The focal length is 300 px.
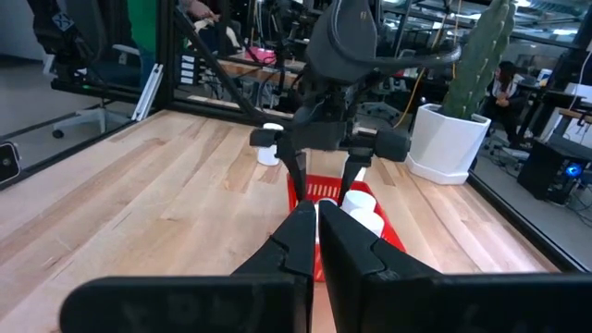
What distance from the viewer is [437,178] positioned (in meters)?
0.614

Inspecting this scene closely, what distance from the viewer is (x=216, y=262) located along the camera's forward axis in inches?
12.45

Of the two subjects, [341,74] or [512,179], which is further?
[512,179]

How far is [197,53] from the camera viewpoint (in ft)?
2.454

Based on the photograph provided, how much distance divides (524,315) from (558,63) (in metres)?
4.562

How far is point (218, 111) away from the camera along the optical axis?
2.474 feet

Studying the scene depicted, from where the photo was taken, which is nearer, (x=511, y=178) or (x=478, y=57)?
(x=478, y=57)

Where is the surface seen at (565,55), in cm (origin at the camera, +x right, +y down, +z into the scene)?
(296.9, -120.1, 327.2)

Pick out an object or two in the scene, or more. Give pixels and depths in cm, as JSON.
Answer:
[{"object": "basket", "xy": [310, 189], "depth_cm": 40.4}]

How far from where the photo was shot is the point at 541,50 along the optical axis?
11.786ft

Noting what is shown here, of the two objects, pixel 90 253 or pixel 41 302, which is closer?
pixel 41 302

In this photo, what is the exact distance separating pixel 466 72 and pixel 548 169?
3.028m

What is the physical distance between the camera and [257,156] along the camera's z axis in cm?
58.3

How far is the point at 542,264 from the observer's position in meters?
0.416

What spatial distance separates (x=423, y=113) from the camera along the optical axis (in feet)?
2.014

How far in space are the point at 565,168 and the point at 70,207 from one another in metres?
3.560

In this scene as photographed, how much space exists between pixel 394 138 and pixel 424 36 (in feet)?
13.939

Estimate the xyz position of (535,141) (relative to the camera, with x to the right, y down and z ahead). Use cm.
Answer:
(242.2, -22.9, 300.4)
